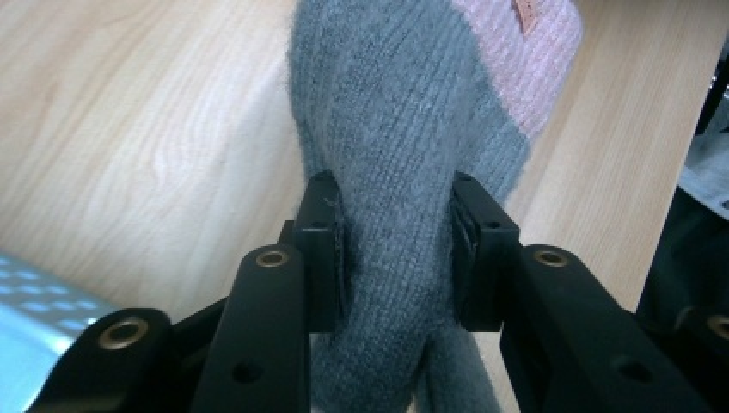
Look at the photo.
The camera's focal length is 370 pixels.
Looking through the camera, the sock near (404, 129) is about 3.6 inches away.
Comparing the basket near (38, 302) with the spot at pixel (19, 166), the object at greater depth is the spot at pixel (19, 166).
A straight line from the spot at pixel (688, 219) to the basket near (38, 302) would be 14.3 inches long.
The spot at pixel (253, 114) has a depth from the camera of 8.5 inches.
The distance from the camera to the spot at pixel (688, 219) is 9.8 inches.
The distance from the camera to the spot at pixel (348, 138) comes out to 3.7 inches.
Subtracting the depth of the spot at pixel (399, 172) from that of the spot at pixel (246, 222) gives 4.5 inches.
